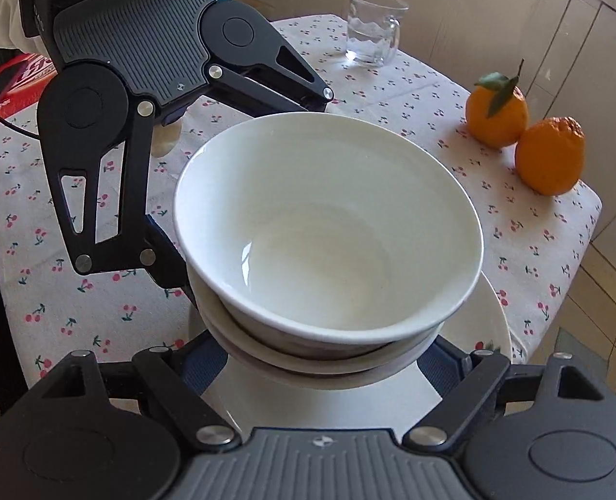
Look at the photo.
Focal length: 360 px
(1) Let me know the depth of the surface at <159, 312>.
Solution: About 22.1 centimetres.
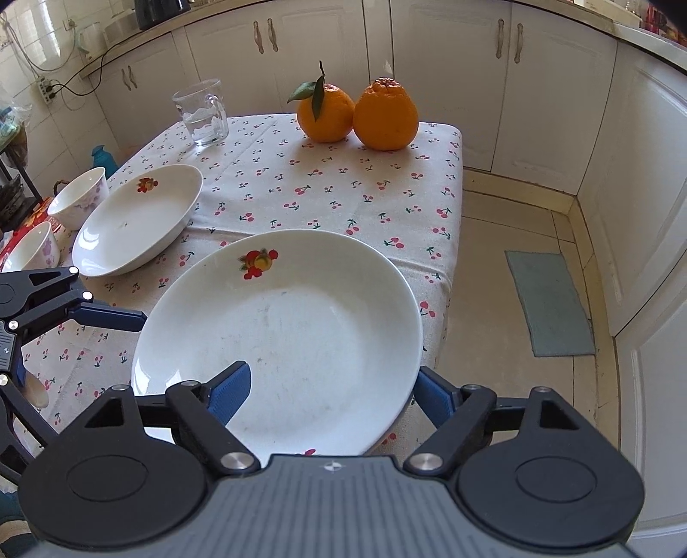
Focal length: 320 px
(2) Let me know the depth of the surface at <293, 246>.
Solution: About 21.1 centimetres.
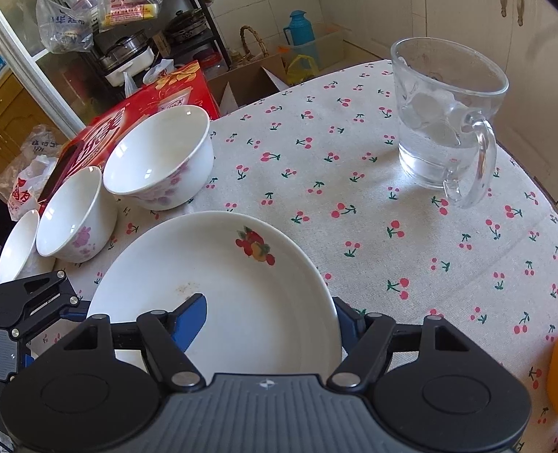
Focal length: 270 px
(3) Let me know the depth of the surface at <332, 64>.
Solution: About 134.6 centimetres.
